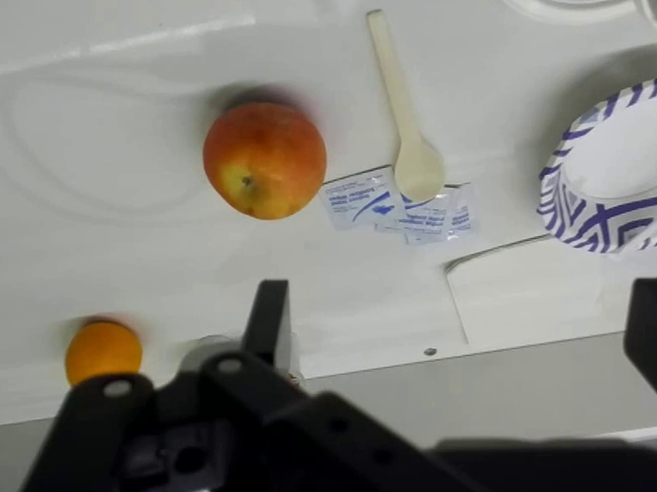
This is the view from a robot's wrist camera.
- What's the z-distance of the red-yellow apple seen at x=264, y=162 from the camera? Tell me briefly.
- The red-yellow apple seen at x=264, y=162 appears at a camera distance of 0.371 meters.
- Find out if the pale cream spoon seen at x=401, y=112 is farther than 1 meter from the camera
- No
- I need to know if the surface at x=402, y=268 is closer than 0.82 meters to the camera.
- Yes
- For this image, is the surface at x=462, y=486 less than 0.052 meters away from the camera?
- No
